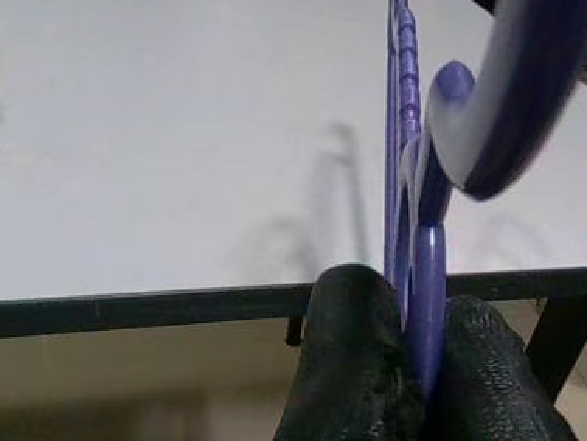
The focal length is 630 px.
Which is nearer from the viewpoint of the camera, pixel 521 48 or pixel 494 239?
pixel 521 48

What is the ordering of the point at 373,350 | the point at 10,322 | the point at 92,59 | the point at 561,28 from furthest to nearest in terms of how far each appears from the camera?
the point at 92,59
the point at 10,322
the point at 373,350
the point at 561,28

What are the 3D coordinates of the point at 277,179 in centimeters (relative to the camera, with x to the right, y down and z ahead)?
(-0.7, -1.8, 28.5)

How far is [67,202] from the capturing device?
255 mm

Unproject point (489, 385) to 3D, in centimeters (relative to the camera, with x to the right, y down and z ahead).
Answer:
(2.2, 1.8, 6.6)

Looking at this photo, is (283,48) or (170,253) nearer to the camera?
(170,253)

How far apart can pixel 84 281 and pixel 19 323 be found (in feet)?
0.08

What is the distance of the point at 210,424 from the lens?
1.02m

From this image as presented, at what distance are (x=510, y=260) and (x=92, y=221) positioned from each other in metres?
0.17

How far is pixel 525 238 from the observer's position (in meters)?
0.27

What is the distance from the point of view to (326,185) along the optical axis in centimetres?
28.5

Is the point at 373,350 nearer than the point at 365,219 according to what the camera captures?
Yes

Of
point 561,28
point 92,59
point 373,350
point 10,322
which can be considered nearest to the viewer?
point 561,28

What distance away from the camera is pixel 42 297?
211 millimetres

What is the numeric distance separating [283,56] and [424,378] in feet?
1.18

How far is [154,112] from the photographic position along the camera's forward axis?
0.33m

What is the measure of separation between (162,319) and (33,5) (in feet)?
0.97

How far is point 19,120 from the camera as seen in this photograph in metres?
0.30

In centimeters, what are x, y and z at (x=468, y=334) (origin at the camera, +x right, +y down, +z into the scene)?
(2.2, 1.4, 7.6)

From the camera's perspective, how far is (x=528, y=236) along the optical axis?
270 mm

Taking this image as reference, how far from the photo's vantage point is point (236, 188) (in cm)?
27.6

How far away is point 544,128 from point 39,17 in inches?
16.60

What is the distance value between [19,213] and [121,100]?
10.6 cm
